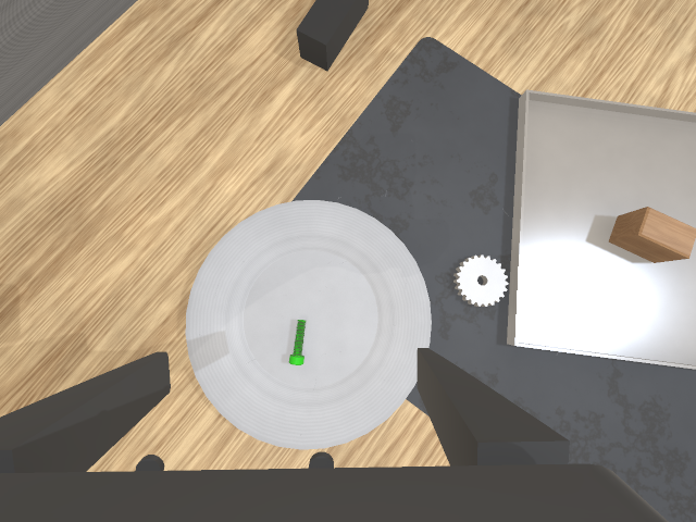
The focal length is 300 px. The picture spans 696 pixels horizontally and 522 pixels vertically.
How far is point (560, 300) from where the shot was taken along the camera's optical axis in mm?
271

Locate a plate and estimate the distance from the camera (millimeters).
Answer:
(342, 313), 263 millimeters

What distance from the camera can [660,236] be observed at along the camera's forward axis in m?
0.249

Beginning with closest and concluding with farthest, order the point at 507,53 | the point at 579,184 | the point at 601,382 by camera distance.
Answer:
the point at 601,382, the point at 579,184, the point at 507,53

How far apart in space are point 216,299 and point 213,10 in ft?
0.982

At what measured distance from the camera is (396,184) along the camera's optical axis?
286 mm

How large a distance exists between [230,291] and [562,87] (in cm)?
38.6

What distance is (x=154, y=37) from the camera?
303 millimetres

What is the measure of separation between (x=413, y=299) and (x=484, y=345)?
0.078 metres

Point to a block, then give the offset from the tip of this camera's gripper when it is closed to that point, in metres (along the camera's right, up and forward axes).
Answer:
(328, 29), offset (0.005, 0.257, 0.152)

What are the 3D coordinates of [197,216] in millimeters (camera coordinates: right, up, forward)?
(-140, 41, 277)

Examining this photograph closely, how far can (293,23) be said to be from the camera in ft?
1.014

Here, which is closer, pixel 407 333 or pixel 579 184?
pixel 407 333

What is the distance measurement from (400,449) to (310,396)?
89 mm

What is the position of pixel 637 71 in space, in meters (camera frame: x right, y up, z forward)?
(0.303, 0.199, 0.311)

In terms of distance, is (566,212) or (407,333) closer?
(407,333)

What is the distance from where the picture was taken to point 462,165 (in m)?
0.290

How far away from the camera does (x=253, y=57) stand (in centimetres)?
30.2

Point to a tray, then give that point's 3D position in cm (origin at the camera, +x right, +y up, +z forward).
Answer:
(575, 221), at (21.6, 3.8, 28.2)

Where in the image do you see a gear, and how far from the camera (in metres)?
[488, 276], 0.267 metres

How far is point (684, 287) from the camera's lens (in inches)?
10.84

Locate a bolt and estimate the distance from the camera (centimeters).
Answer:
[298, 345], 24.9 centimeters
